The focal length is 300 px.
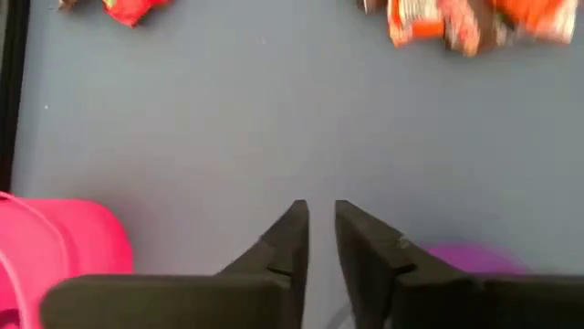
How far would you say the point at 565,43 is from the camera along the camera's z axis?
21.1cm

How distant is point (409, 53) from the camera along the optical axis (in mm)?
227

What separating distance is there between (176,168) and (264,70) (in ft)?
0.375

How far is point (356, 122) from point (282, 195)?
0.085 m

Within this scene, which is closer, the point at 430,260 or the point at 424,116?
the point at 430,260

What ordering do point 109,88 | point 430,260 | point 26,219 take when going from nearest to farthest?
1. point 430,260
2. point 26,219
3. point 109,88

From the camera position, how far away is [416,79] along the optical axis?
0.227 m

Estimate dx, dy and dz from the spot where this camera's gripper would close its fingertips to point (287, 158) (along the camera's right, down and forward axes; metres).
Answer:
(-0.015, -0.026, 0.136)

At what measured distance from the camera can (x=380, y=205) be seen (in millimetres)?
237

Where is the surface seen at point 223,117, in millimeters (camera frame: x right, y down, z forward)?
(-61, -43, 252)

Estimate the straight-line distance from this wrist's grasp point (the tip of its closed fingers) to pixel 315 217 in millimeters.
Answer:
138

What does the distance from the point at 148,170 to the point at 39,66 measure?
14.4cm

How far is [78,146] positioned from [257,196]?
17.8cm

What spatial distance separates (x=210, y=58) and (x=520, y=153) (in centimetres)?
25.6

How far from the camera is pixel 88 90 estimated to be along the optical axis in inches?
10.56

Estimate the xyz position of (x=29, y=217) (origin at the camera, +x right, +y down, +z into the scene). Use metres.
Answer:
(-0.172, 0.033, 0.189)

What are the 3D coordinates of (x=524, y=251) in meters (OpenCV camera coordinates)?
(0.176, 0.064, 0.224)

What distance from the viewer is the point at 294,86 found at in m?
0.241

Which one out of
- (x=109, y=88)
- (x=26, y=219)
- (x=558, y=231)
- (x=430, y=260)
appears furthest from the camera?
(x=109, y=88)

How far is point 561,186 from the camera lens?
217 millimetres

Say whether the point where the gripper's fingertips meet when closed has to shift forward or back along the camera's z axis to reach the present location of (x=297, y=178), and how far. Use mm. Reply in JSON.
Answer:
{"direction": "forward", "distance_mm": 136}

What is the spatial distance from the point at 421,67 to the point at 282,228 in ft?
0.655

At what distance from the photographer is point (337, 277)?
9.70 inches

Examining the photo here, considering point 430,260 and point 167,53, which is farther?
point 167,53

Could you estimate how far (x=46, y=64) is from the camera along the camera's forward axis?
0.272 meters

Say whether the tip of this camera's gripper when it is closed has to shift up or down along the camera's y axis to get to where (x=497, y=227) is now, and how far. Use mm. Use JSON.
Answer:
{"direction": "down", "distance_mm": 27}

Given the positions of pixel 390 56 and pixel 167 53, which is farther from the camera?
pixel 167 53
